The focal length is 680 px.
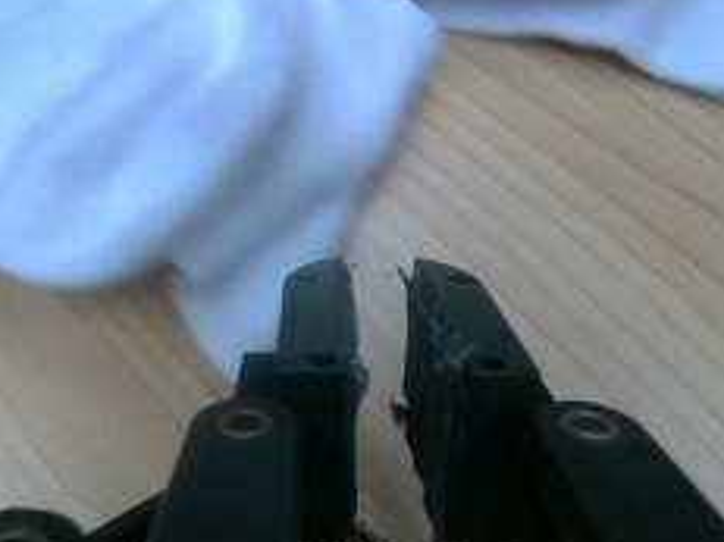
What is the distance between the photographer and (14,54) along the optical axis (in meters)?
0.14

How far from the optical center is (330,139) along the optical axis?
147mm

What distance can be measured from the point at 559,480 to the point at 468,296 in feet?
0.11

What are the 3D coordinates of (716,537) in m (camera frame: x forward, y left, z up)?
(0.057, -0.029, -0.022)

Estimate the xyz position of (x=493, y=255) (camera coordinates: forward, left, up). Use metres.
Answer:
(0.150, -0.028, 0.003)

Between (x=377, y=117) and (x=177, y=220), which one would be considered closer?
(x=177, y=220)

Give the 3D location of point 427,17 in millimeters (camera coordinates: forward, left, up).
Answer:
(159, -15, 58)

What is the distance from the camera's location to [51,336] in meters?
0.13

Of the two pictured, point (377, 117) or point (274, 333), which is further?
point (377, 117)

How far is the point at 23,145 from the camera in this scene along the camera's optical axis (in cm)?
12.6

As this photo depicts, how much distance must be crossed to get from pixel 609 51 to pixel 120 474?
0.501 ft

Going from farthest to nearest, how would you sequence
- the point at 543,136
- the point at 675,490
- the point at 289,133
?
the point at 543,136 > the point at 289,133 > the point at 675,490

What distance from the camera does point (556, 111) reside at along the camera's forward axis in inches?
6.64

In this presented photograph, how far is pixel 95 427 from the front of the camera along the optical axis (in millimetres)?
123

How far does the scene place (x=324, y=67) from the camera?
15.0 cm

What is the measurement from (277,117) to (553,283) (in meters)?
0.07

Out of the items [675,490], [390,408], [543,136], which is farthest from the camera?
[543,136]

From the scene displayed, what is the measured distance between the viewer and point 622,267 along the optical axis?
0.15m

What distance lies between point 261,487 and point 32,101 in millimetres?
103

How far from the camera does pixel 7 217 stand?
122mm

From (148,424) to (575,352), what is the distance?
8.6 cm
